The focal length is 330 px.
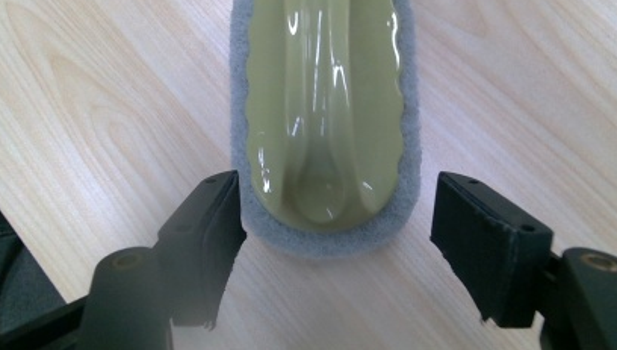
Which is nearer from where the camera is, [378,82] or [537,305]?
[537,305]

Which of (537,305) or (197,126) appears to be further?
(197,126)

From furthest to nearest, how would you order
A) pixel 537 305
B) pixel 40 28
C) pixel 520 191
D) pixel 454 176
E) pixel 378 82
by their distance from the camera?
pixel 40 28 > pixel 520 191 > pixel 378 82 > pixel 454 176 > pixel 537 305

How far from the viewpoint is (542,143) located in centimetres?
15.0

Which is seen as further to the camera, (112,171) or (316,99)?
(112,171)

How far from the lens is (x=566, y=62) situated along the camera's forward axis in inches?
5.96

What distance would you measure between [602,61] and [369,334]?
0.540 ft

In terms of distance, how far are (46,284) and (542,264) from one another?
11.49 inches

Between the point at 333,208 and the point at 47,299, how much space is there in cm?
23.4

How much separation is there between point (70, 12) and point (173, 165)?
103 mm

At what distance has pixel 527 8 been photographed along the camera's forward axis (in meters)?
0.154

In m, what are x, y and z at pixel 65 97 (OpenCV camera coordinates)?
(-0.128, -0.041, 0.172)

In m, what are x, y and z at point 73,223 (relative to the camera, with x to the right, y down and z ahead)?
(-0.120, 0.025, 0.167)

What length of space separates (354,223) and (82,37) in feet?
0.567

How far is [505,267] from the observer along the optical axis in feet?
0.229

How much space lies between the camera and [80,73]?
0.564ft

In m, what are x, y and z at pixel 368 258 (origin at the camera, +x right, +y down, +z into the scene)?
(0.028, 0.039, 0.153)

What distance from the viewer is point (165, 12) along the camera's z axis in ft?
0.559

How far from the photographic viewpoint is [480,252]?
79 mm

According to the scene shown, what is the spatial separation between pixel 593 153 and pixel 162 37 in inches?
8.48

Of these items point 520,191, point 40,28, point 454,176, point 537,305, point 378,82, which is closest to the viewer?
point 537,305

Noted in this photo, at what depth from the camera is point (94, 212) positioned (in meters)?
0.166

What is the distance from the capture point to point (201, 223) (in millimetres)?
73
